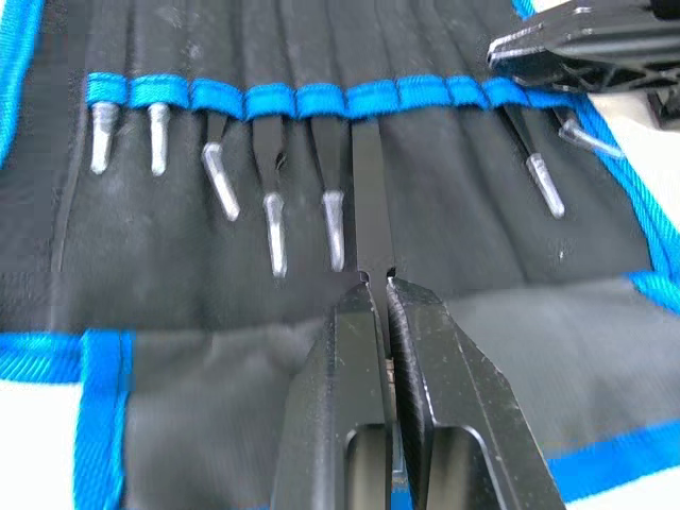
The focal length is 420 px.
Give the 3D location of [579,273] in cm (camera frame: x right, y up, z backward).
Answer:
(8.6, -0.7, -14.8)

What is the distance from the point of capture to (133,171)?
0.417 feet

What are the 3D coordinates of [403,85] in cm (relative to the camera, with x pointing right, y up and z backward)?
(2.5, 6.8, -16.6)

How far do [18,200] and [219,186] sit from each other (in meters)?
0.06

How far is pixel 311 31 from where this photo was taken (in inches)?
6.81

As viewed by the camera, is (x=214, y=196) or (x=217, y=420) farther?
(x=214, y=196)

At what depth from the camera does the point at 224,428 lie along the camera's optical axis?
0.10 m

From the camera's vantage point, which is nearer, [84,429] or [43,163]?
[84,429]

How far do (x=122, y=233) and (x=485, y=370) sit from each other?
0.10 m

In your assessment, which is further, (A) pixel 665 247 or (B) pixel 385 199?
(A) pixel 665 247

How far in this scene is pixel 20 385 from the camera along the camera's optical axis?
9.9 centimetres

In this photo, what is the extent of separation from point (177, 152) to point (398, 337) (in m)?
0.10

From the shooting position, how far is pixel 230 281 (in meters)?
0.12

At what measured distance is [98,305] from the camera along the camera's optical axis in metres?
0.11

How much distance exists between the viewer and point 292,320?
0.12m

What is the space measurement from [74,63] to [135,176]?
0.06 m

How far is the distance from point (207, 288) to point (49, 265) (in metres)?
0.04

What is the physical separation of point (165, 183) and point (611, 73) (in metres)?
0.17

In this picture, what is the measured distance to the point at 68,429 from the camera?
3.75 inches

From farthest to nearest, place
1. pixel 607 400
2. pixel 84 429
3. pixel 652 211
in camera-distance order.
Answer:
pixel 652 211, pixel 607 400, pixel 84 429

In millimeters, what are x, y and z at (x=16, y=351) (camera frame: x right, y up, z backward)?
(-78, -23, -100)

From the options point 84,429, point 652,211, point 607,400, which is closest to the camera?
point 84,429

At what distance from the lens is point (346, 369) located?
0.212 feet
